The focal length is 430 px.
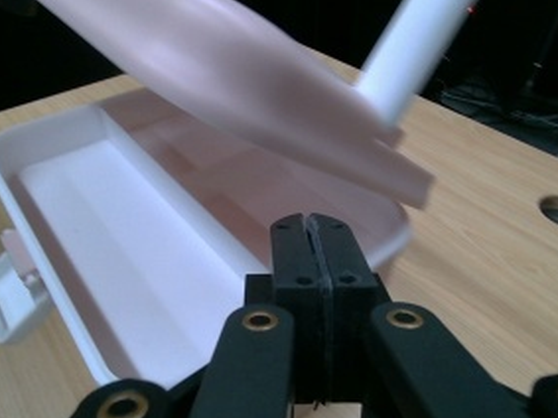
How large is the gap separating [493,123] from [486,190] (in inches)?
62.02

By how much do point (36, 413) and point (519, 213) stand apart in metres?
0.428

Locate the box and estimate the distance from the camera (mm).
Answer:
[66,308], 162 mm

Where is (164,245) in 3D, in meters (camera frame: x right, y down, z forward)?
(-0.062, 0.020, 0.230)

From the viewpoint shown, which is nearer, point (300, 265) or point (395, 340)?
point (395, 340)

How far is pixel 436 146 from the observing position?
493mm

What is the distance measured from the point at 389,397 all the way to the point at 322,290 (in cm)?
2.1

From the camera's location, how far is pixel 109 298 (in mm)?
203

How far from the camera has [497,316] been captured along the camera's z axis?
12.73 inches

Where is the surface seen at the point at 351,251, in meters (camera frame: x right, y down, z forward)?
(0.015, 0.009, 0.091)

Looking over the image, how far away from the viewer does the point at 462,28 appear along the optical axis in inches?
75.95

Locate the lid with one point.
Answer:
(249, 71)

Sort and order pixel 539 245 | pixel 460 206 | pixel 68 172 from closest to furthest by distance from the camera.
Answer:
1. pixel 68 172
2. pixel 539 245
3. pixel 460 206

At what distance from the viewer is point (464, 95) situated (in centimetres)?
198.2

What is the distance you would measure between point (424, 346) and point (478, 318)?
0.297 metres

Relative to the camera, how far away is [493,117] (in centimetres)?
184.3

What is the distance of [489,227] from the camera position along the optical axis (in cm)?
39.5

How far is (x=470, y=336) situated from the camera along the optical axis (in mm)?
311

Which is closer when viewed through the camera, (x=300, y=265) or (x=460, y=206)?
(x=300, y=265)
